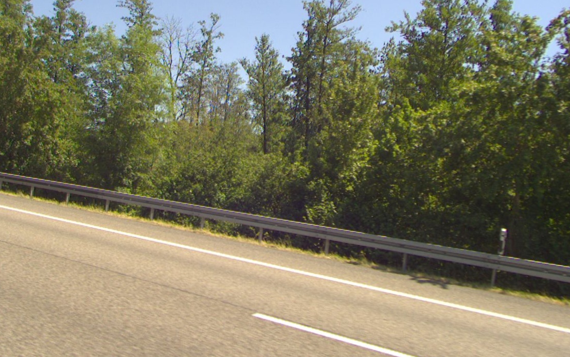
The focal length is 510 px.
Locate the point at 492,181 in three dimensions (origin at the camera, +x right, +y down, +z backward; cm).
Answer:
(565, 9, -1478)

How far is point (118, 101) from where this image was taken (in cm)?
2106

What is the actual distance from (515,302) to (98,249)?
7940 mm

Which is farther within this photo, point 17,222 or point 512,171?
point 512,171

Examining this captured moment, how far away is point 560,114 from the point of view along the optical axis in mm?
12849

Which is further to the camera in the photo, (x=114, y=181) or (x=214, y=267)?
(x=114, y=181)

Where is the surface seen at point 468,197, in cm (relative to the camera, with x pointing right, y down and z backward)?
(488, 48, -1433)

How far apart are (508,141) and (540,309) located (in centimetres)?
488

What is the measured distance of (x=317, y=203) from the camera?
16.4 meters

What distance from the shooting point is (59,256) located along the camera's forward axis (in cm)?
768

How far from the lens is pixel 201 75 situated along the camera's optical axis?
51919mm

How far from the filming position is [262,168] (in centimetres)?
1785

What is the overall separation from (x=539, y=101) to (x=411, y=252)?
16.4 feet

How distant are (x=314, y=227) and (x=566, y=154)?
6.99 meters

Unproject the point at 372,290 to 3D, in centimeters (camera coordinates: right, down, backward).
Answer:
(152, 190, -922)

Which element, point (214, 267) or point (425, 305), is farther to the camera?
point (214, 267)

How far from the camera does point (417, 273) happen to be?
43.2ft

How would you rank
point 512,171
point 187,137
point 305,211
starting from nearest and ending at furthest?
1. point 512,171
2. point 305,211
3. point 187,137

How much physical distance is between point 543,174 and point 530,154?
989mm

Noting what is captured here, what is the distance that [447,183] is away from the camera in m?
17.6

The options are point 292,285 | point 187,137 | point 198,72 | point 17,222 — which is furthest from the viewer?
point 198,72

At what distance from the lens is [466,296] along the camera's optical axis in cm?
1015

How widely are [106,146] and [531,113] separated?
1592 centimetres
